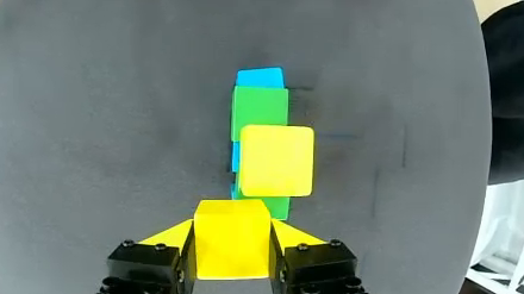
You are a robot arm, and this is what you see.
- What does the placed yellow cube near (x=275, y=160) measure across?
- 3.1 centimetres.
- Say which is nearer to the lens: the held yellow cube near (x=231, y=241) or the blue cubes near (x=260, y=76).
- The held yellow cube.
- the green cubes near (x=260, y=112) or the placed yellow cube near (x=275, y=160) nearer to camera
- The placed yellow cube.
